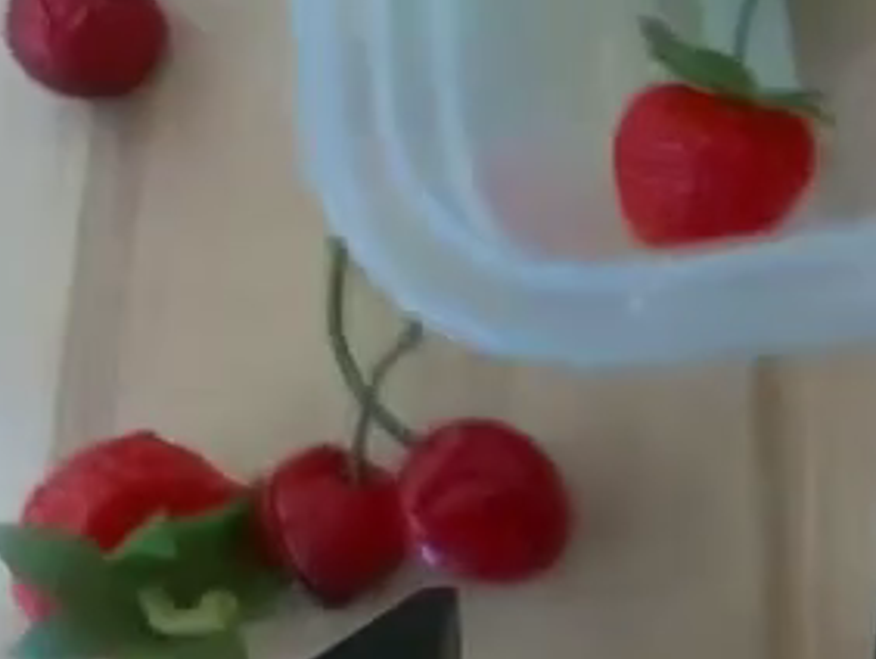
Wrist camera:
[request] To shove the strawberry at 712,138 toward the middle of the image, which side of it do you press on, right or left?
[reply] right
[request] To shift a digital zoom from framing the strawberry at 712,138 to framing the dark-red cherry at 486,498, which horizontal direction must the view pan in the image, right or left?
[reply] left
